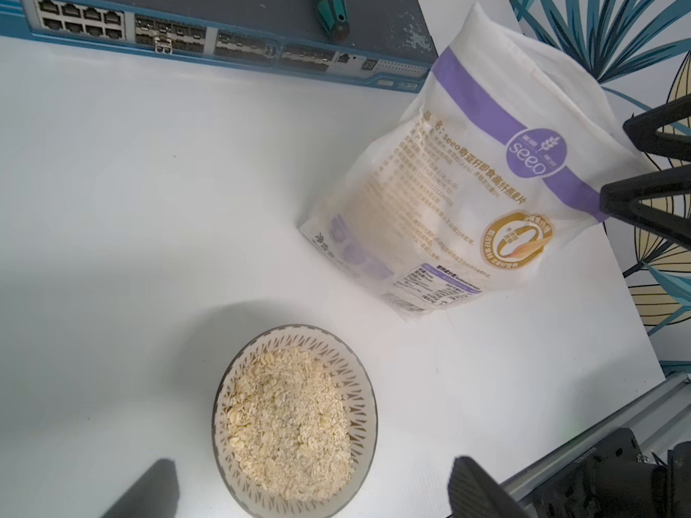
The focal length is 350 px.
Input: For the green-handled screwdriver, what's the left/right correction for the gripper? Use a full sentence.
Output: In the left-right direction, the green-handled screwdriver is displaced from the claw by 1.7 cm right.
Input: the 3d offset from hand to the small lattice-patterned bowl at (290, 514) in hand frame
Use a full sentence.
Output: Relative to the gripper's fingertips, the small lattice-patterned bowl is positioned 1.3 cm left, 13.2 cm down and 6.7 cm forward.
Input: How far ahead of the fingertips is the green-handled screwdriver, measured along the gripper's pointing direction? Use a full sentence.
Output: Looking down the gripper's axis, the fingertips are behind the green-handled screwdriver by 35.0 cm.
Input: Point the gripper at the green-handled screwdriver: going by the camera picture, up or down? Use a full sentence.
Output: As shown by the wrist cam, the gripper reaches the green-handled screwdriver in aim by moving up.
